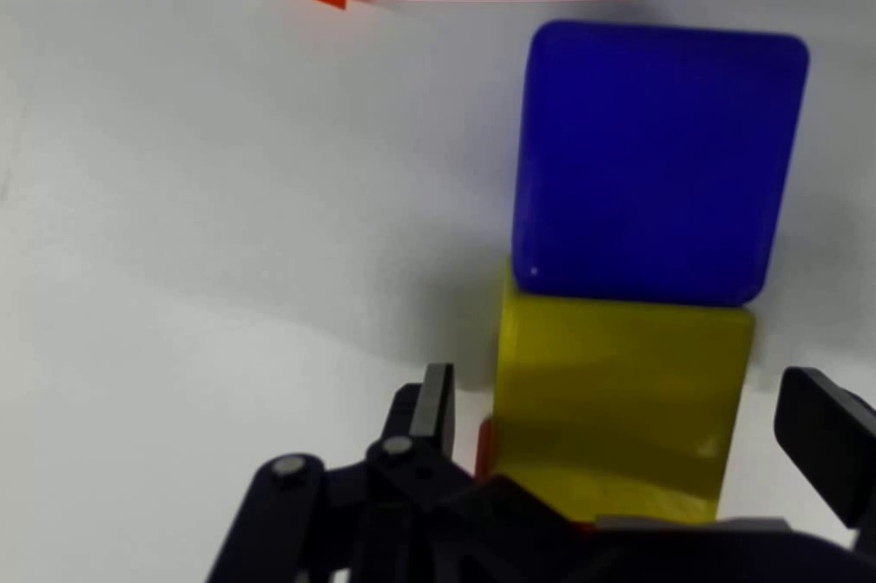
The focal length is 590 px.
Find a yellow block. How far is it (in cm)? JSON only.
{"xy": [620, 370], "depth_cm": 11.9}
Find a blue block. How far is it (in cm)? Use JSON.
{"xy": [662, 111], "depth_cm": 10.5}
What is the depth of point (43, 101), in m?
0.155
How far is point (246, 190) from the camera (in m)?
0.160
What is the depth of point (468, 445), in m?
0.179
